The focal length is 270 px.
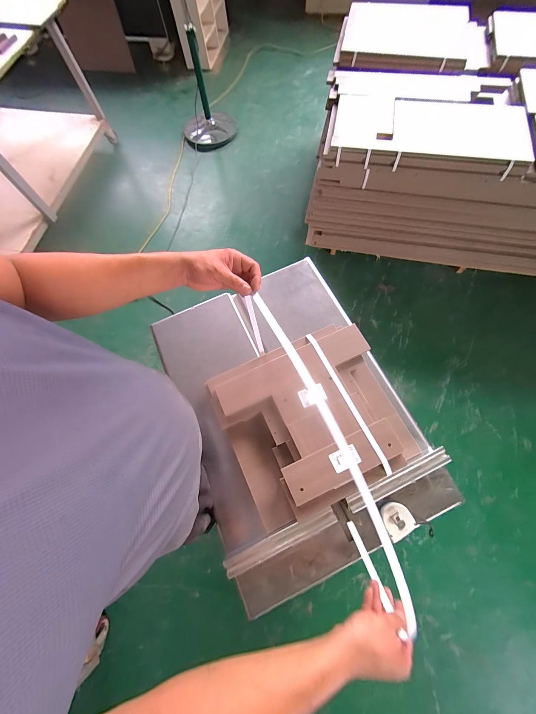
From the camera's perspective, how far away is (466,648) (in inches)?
53.36

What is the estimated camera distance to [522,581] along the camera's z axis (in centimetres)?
137.5

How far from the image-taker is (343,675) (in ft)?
1.16

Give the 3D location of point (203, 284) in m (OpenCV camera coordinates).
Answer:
(-0.112, -0.124, 0.471)

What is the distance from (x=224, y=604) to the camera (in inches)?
53.72

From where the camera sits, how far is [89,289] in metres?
0.41

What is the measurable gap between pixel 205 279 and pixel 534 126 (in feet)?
6.57

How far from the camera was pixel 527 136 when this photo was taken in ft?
4.62

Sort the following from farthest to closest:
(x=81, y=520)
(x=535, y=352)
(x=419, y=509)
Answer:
(x=535, y=352) > (x=419, y=509) > (x=81, y=520)

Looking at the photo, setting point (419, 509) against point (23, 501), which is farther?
point (419, 509)

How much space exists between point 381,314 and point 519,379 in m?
0.92

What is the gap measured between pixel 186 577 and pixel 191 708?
1463mm

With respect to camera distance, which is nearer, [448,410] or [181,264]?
[181,264]

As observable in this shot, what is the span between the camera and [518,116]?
4.520 ft

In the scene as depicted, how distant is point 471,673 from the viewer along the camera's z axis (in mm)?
1354

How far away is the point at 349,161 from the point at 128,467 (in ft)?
5.05

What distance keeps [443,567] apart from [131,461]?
1898 millimetres

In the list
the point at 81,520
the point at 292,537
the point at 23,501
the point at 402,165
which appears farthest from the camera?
the point at 402,165

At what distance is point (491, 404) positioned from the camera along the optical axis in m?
1.65

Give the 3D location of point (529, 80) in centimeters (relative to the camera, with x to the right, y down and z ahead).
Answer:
(142.6, -151.2, 149.0)

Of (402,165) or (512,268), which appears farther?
(512,268)

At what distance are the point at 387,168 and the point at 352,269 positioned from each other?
2.233 ft

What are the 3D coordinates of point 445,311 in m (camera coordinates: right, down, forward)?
(1.191, -0.307, 1.831)
